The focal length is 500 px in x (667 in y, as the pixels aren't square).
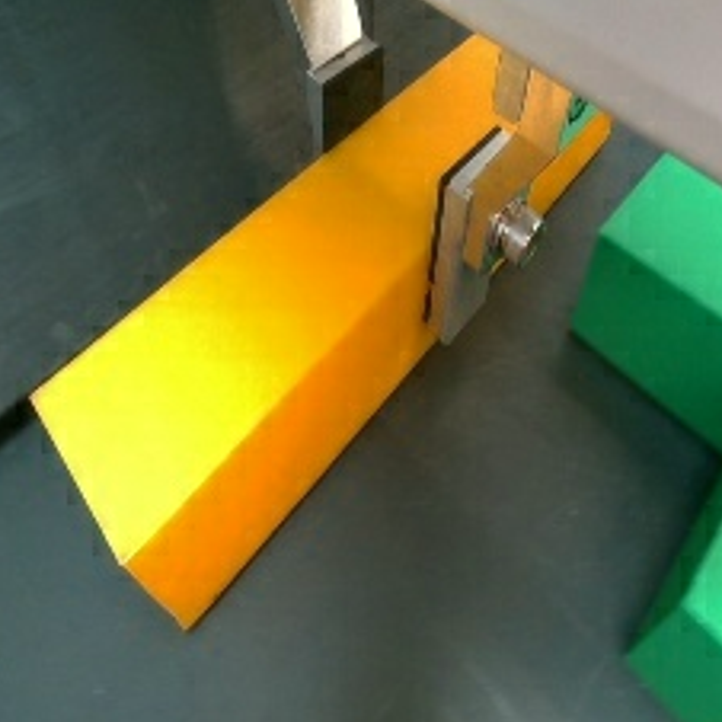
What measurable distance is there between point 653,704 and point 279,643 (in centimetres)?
8.3

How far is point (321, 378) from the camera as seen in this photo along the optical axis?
0.355 ft

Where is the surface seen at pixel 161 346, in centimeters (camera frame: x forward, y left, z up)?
(10.5, 4.2, 0.2)

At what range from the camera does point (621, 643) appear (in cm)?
11.3

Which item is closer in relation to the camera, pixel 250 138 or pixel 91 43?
pixel 91 43

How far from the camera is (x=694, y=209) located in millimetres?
136

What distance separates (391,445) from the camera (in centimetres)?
14.0

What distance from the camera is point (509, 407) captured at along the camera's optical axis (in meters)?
0.144

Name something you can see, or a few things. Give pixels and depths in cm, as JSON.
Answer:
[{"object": "green notched block", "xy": [698, 359], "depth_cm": 12.7}]

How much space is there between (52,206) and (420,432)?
0.383 ft

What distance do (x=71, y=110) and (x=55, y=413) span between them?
8.3 cm

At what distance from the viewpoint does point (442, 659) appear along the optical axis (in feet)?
0.373

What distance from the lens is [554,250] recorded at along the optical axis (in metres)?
0.173

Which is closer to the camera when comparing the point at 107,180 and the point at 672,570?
the point at 672,570

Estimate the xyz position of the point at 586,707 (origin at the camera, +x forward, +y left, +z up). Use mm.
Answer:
(108, -49, -56)

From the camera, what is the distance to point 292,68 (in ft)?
0.588

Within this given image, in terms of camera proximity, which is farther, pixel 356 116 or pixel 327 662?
pixel 356 116

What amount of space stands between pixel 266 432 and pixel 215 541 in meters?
0.022
